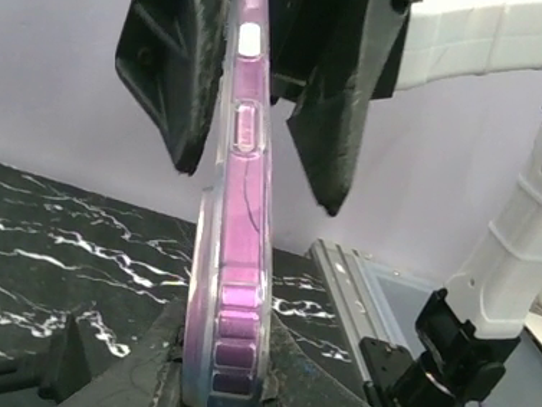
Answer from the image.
### Distance of the spot at (521, 301) from the lens? No need to be exact. Reply in plain English.
Around 557 millimeters.

### Taking depth into account, what's the distance between the spot at (513, 137) and the spot at (127, 222)? No need to be exact. Reply in plain English.
roughly 524 millimeters

### For this image, determine the depth of the spot at (85, 25). No need to be exact. Reply in plain English.
Around 665 millimeters.

### how far the spot at (229, 84) from the spot at (40, 215)
No need to be exact. Reply in plain English.
Roughly 555 millimeters.

### Work out how far the spot at (229, 84) is from the camera's viewpoint. No need to be exact. Reply in plain English.
Maybe 144 millimeters.

